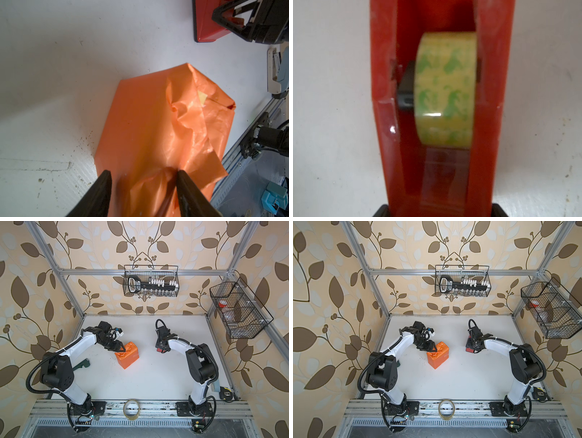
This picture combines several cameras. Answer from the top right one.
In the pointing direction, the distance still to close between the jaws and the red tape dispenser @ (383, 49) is 0.9 cm.
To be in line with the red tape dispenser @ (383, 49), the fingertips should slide 2.1 cm to the left.
